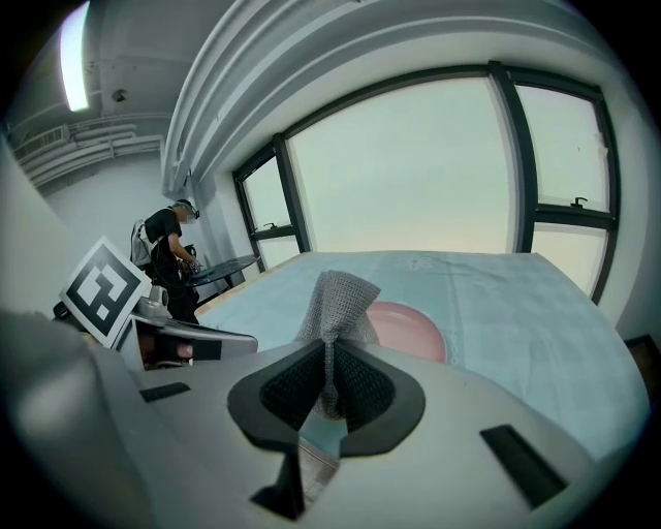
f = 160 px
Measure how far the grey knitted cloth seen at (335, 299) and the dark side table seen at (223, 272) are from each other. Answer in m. The distance is about 1.523 m.
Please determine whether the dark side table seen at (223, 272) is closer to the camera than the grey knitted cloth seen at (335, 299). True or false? false
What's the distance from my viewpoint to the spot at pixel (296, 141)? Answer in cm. 117.2 cm from the camera.
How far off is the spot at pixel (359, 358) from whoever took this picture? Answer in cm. Approximately 7.5 cm.
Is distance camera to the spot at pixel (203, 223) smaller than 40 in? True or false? false
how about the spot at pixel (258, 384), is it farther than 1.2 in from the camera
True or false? true
